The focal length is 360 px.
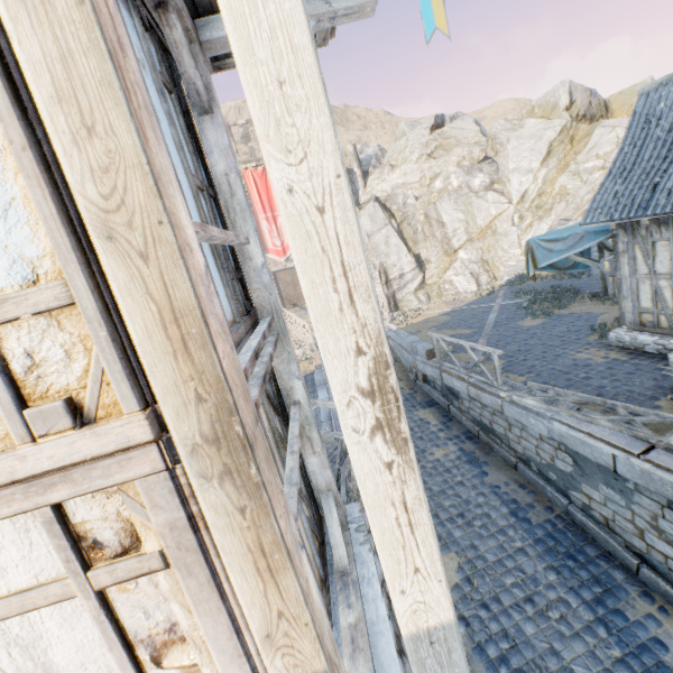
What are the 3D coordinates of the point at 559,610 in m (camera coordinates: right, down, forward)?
(3.86, 4.75, 6.28)

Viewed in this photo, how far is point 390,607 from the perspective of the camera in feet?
12.2

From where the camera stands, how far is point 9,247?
4.33 feet

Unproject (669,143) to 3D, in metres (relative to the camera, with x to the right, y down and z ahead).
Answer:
(7.71, -4.50, 8.17)

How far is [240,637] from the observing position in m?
1.74

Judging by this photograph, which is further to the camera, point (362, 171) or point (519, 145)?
point (362, 171)

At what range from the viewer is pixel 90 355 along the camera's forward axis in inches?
56.2

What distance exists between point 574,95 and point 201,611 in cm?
3876

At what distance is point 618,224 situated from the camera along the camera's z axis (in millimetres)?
8814

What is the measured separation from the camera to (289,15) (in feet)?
3.57

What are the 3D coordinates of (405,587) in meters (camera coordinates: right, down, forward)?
(0.30, 1.08, 1.57)

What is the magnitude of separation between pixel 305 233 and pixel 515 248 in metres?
31.5

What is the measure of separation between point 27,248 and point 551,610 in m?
8.63

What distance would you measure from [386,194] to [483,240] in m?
12.4

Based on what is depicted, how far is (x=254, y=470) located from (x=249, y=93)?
1307 mm

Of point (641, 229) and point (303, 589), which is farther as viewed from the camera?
point (641, 229)

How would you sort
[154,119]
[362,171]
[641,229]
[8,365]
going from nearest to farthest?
[154,119]
[8,365]
[641,229]
[362,171]

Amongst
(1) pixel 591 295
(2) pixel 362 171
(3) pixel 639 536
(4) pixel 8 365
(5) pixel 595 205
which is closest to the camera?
(4) pixel 8 365

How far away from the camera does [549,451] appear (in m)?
7.82

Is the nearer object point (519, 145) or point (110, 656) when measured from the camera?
point (110, 656)

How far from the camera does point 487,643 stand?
6099 mm

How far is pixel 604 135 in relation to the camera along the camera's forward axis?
85.1ft

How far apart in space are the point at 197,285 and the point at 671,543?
8.14 meters
